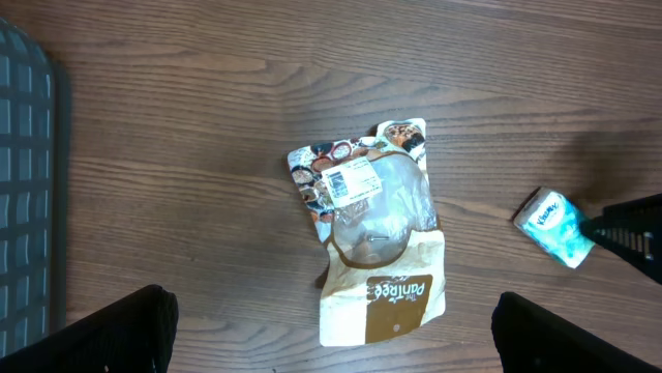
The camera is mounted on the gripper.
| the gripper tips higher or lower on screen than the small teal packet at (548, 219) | lower |
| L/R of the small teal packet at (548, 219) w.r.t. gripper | right |
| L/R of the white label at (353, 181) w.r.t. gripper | right |
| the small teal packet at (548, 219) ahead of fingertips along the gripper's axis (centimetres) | 23 |
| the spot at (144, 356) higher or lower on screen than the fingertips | lower |
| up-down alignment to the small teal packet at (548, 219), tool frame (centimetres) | 11 down |
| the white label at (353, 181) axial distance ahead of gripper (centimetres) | 22 |
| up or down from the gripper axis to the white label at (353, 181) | down |
